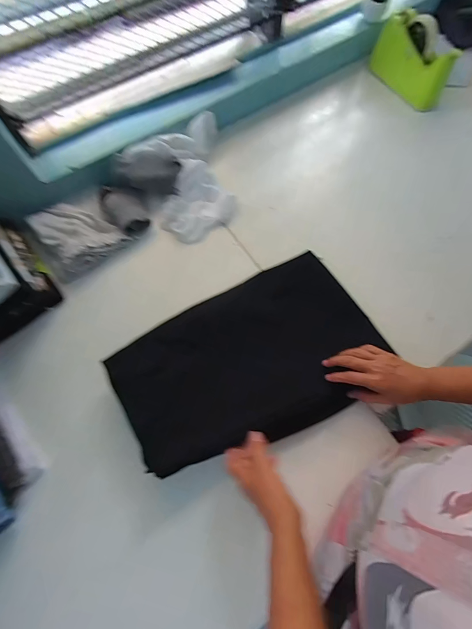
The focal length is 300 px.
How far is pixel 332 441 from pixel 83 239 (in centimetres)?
57.6

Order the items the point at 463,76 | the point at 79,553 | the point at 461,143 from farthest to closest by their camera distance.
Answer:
1. the point at 463,76
2. the point at 461,143
3. the point at 79,553

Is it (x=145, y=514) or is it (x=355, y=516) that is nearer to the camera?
(x=355, y=516)

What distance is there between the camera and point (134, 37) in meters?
0.60

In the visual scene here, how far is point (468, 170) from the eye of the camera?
69.0 cm

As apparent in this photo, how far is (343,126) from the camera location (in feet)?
2.44

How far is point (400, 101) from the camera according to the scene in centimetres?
75.1

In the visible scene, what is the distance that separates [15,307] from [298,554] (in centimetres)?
54.4

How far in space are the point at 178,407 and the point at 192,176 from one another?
45.8cm

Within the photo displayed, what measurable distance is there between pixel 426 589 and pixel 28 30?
0.84m

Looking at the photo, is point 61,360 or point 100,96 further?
point 100,96

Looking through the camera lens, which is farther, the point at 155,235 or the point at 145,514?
the point at 155,235

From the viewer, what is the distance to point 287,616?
0.25m

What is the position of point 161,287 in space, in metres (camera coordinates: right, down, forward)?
(-0.139, -0.049, 0.556)

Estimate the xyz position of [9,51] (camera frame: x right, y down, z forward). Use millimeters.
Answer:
(-373, -432, 513)

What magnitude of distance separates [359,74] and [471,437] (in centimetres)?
87.9

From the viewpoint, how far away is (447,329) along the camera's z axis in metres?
0.54

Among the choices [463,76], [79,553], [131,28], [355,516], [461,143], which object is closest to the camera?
[355,516]

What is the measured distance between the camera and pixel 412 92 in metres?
0.73

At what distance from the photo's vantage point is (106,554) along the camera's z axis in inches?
18.50

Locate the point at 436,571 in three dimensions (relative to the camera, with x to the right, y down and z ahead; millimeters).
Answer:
(115, 148, 161)

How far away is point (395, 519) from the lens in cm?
21.2

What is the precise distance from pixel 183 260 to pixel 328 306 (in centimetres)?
29.1
